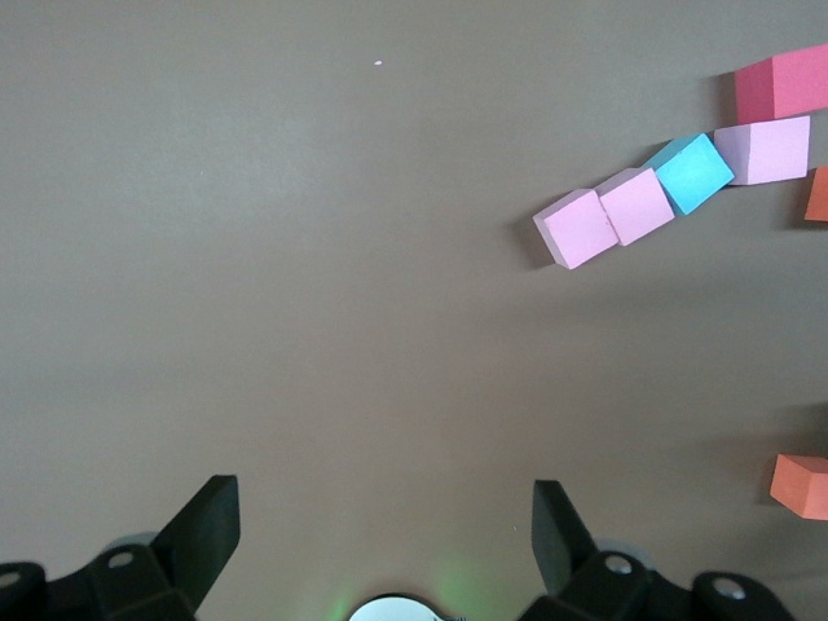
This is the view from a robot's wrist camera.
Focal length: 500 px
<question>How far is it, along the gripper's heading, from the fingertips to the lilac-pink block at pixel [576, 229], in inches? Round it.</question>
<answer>about 15 in</answer>
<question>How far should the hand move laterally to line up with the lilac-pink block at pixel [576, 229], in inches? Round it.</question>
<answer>right: 7 in</answer>
